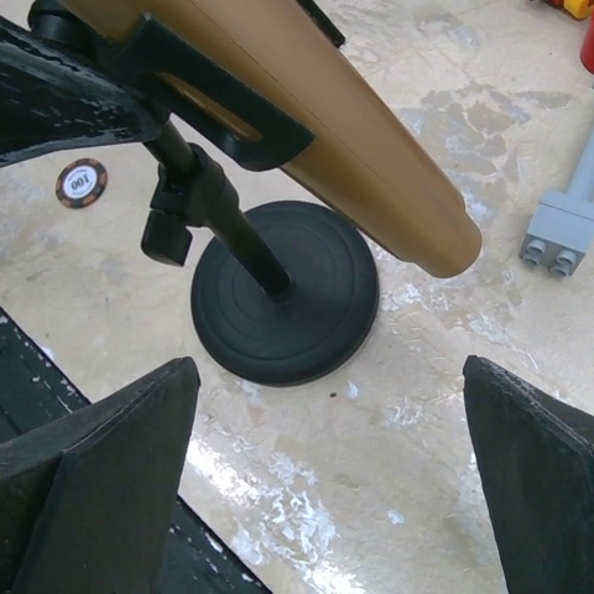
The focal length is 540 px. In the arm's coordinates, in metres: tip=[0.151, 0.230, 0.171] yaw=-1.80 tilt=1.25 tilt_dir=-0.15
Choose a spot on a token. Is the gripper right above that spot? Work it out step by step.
Token: pixel (83, 178)
Spot straight below the gripper: (389, 471)
Gap right in the picture ~ -0.209 m
Gap up in the picture ~ 0.205 m
Picture right, in the arm's axes = (cos(yaw), sin(yaw)) = (cos(-1.80), sin(-1.80)) = (-0.227, -0.974)
Picture up, in the arm's axes = (-sin(yaw), cos(yaw)) = (0.974, -0.227)
Move = gap right * picture right + gap up * picture up = -0.209 * (-0.227, -0.974) + 0.205 * (0.974, -0.227) = (0.247, 0.157) m
Goal = tip + move = (0.151, 0.230) + (0.247, 0.157) = (0.398, 0.387) m
Distance to move = sqrt(0.247**2 + 0.157**2) = 0.293 m
Lined up (within 0.02 m)? 0.293 >= 0.02, so no
